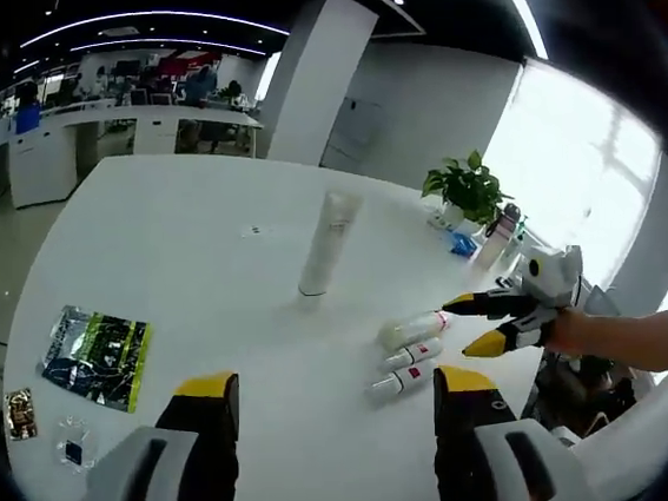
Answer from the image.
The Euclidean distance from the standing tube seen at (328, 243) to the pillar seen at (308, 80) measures 263 centimeters.
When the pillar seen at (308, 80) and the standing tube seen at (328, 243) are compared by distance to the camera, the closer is the standing tube.
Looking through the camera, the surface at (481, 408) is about 6 centimeters away.
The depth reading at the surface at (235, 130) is 284 centimeters.
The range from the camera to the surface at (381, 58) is 280 centimeters.
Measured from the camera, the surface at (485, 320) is 51 centimeters away.
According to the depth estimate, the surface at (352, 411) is 24 centimeters from the camera.
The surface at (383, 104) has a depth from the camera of 288 centimeters.
